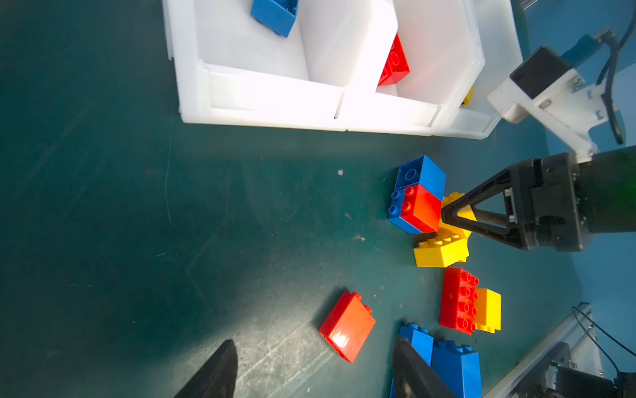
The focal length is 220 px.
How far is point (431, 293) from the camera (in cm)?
25.2
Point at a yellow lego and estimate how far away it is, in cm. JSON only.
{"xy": [487, 319], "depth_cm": 24.8}
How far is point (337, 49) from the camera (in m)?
0.167
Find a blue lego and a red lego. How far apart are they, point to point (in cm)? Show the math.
Blue lego: pixel (275, 13), depth ~ 17.6 cm
Red lego: pixel (345, 329), depth ~ 17.6 cm
Offset across the image ~ 24.0 cm
Depth offset = 17.6 - 17.6 = 0.0 cm
Straight-line distance = sqrt(offset across the image**2 + depth offset**2) = sqrt(24.0**2 + 0.0**2) = 24.0 cm
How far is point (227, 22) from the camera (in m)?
0.170
